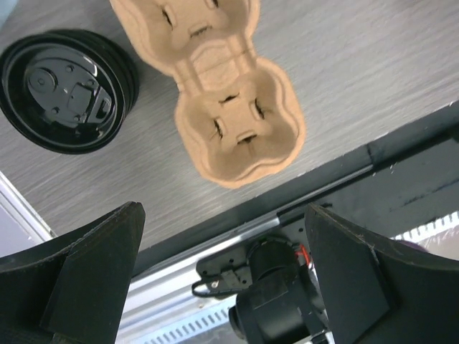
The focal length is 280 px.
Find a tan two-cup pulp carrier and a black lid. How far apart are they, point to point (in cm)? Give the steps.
Tan two-cup pulp carrier: pixel (239, 120), depth ≈ 28.2 cm
Black lid: pixel (69, 93), depth ≈ 22.3 cm
Gap across the image ≈ 13.9 cm
Depth gap = 28.2 − 22.3 = 5.9 cm
Straight-line distance = √(gap across the image² + depth gap²) = √(13.9² + 5.9²) = 15.1 cm
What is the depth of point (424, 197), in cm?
36.2
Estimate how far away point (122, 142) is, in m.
0.323
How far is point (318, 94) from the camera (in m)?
0.313
